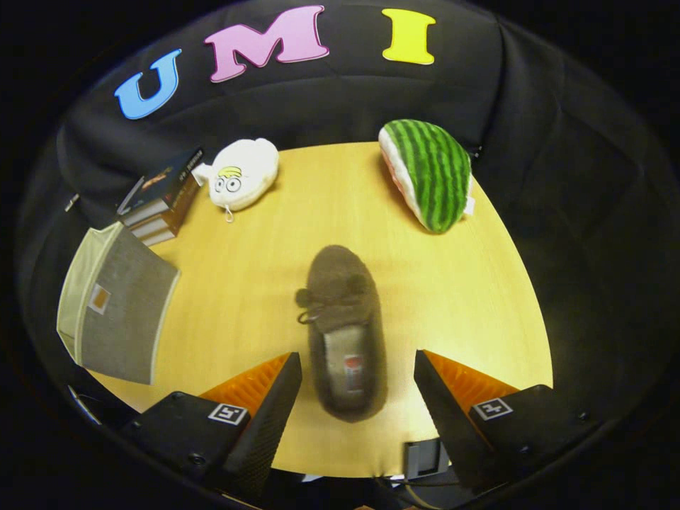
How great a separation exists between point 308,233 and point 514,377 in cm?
40.5

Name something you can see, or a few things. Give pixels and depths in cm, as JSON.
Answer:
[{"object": "tabletop", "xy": [466, 297], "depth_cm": 27.9}]

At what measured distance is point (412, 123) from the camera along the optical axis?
0.361 meters

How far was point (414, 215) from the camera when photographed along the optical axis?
15.26 inches

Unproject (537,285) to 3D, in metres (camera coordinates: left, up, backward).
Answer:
(-0.728, -0.120, -0.626)

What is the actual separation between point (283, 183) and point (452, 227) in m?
0.377

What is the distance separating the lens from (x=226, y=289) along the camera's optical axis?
34.1 centimetres

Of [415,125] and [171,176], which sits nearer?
[415,125]

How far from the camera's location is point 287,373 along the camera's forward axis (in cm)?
11.4

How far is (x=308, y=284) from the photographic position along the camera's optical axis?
0.264 m

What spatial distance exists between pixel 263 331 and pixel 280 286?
0.264ft

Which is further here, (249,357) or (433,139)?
(433,139)

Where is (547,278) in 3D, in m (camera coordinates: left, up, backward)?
(-0.727, -0.087, -0.569)

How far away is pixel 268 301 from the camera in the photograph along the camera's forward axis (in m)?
0.317

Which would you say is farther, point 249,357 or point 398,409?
point 249,357

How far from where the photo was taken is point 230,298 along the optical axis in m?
0.329

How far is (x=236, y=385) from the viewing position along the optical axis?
0.303 feet

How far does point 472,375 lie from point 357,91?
80.2 cm
